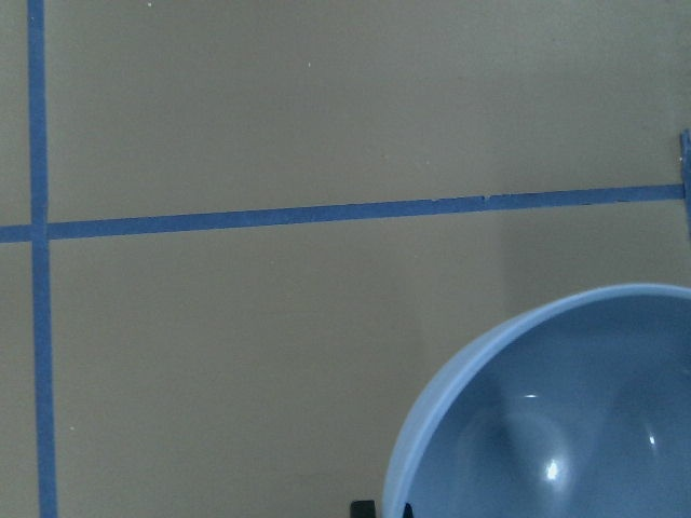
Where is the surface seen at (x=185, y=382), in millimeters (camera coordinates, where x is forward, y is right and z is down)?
(293, -94, 71)

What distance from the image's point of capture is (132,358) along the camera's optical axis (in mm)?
293

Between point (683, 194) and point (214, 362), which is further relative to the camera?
point (683, 194)

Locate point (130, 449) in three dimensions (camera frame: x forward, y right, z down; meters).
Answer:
(0.289, -0.124, 0.109)

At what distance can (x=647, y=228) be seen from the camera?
12.42 inches

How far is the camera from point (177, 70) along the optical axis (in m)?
0.308

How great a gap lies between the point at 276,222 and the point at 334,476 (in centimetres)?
15.4

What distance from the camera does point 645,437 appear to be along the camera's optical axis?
0.191m

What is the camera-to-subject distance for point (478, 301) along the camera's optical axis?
0.306 metres

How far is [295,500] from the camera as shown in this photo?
29.1cm

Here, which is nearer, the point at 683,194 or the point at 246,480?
the point at 246,480

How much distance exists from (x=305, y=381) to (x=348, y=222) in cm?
9.9

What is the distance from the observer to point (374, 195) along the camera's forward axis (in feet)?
1.012

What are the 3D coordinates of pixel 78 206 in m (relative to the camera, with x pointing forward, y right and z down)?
(0.298, -0.159, -0.033)

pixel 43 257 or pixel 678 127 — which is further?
pixel 678 127

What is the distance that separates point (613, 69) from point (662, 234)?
11.1 centimetres

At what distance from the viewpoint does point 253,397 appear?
0.967ft

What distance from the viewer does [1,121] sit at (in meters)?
0.300

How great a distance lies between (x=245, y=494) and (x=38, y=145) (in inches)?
9.50

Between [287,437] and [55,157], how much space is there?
0.218 meters

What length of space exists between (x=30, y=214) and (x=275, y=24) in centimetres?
18.8
